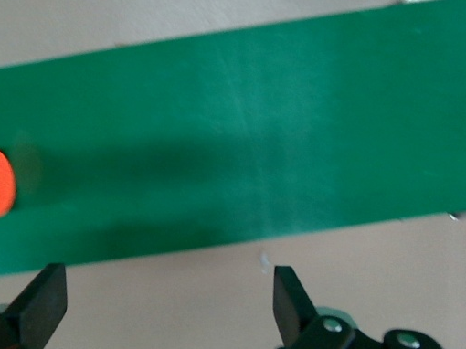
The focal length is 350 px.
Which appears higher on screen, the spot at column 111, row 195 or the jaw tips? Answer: The spot at column 111, row 195.
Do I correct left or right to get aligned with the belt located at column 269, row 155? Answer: Right.
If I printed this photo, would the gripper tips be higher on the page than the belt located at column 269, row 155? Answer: No.
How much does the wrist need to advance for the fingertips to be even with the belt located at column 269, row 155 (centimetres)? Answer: 8.4 cm.
